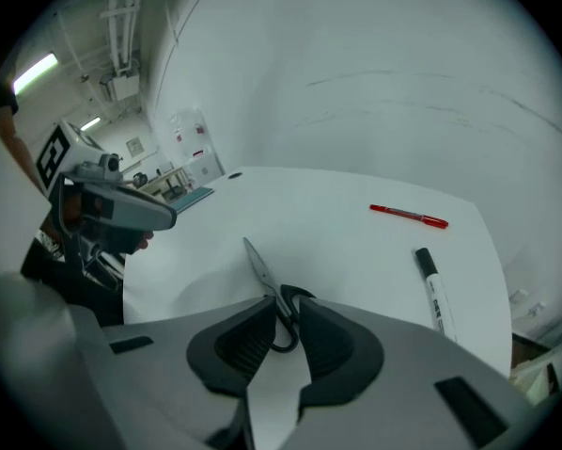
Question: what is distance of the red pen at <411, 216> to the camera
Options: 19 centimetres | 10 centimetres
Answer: 19 centimetres

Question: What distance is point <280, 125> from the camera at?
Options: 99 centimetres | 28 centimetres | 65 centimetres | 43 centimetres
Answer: 65 centimetres

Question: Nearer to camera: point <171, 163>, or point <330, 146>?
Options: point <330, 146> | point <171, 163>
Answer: point <330, 146>

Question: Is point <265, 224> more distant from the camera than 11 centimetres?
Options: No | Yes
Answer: Yes

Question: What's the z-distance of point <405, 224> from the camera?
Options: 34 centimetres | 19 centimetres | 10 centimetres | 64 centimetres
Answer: 19 centimetres

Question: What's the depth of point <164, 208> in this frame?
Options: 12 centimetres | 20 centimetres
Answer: 12 centimetres

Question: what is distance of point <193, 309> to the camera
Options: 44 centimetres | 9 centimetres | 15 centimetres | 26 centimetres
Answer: 15 centimetres

